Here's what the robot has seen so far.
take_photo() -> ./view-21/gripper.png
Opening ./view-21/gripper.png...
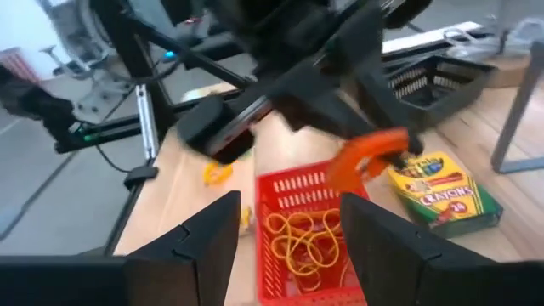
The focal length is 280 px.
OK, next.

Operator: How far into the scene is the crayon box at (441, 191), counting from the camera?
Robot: 293mm.
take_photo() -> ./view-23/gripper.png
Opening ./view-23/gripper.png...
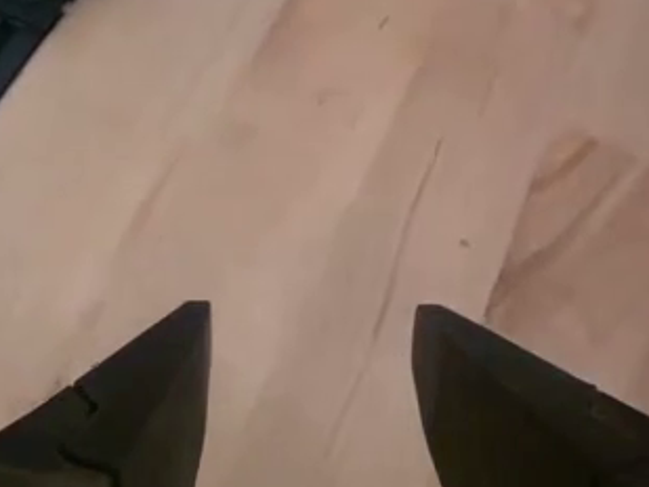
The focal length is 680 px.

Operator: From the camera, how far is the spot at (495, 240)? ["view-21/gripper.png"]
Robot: 267mm.
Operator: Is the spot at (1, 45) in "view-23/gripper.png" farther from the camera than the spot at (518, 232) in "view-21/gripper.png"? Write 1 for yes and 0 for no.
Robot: 0
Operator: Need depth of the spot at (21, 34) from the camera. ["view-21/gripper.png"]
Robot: 3082mm.
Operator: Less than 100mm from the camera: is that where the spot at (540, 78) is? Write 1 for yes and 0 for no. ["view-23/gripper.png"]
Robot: 0
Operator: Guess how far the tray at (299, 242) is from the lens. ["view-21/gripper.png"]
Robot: 295mm.
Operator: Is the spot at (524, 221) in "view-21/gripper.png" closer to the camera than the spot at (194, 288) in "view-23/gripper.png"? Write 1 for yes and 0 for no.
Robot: 0
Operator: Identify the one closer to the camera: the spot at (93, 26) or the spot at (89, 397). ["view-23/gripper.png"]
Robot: The spot at (89, 397).
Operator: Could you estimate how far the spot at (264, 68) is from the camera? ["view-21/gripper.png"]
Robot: 158mm.
